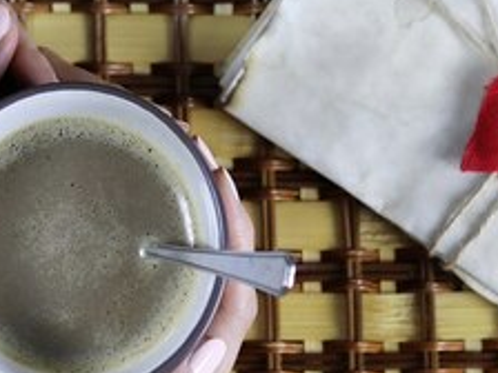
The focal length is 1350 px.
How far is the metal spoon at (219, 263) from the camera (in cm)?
53.8
